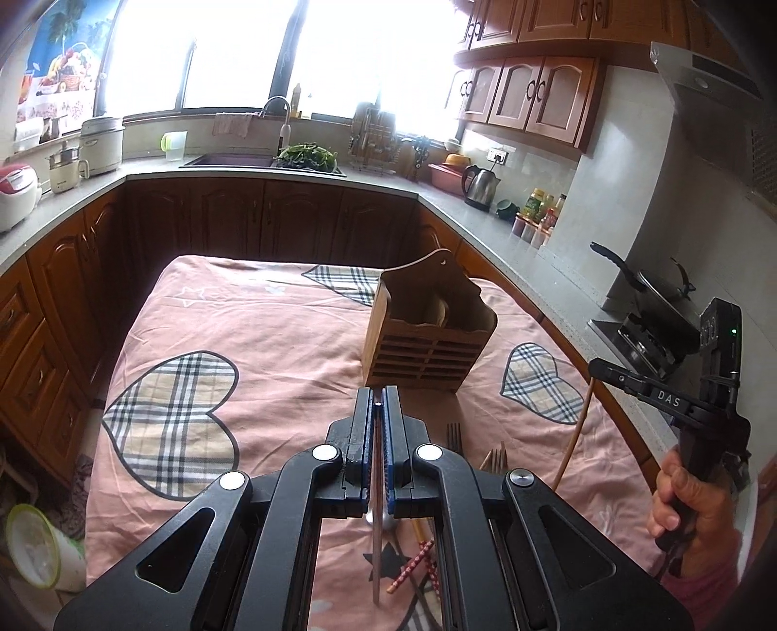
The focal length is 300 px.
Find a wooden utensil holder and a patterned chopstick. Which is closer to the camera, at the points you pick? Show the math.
Wooden utensil holder: at (428, 335), depth ≈ 35.4 cm
Patterned chopstick: at (413, 566), depth ≈ 21.0 cm
Compare the depths: 21.0 < 35.4
Closer to the camera: patterned chopstick
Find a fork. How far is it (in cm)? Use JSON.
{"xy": [454, 435], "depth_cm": 36.3}
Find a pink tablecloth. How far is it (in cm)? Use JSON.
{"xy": [262, 350], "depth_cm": 40.5}
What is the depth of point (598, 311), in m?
0.735
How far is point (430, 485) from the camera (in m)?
0.068
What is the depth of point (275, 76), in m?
1.362
